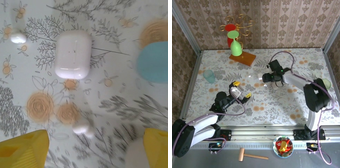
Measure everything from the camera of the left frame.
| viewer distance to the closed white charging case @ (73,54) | 15.8 centimeters |
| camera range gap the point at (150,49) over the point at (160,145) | 6.4 centimeters |
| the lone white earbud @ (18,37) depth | 19.5 centimeters |
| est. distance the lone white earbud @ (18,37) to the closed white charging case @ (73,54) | 9.1 centimeters |
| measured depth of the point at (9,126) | 20.1 centimeters |
